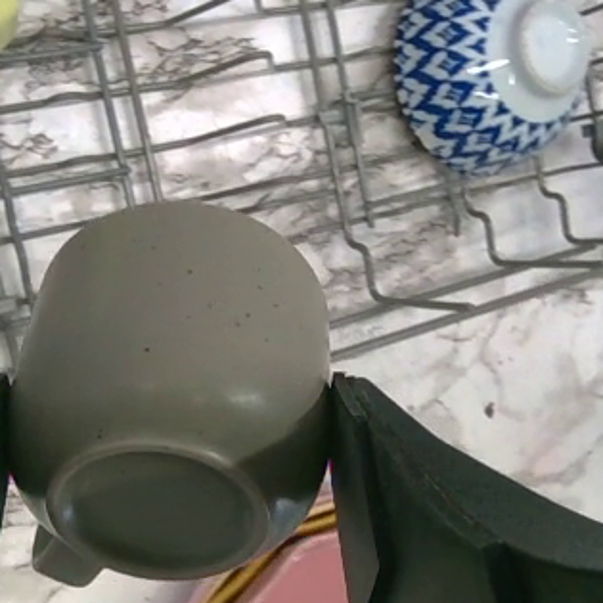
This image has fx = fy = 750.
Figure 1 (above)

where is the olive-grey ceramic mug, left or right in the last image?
Left.
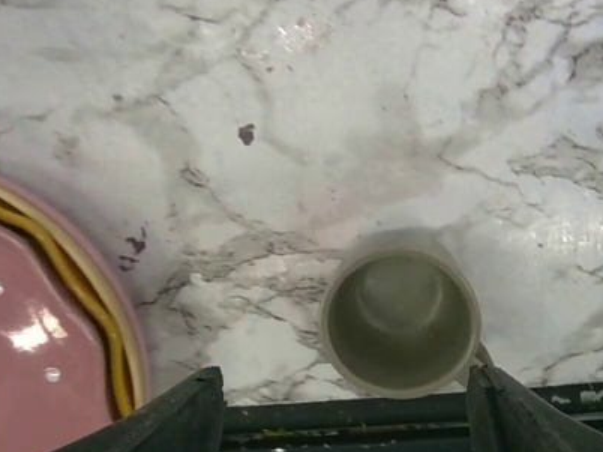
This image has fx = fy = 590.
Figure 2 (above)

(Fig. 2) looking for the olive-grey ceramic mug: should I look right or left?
Right.
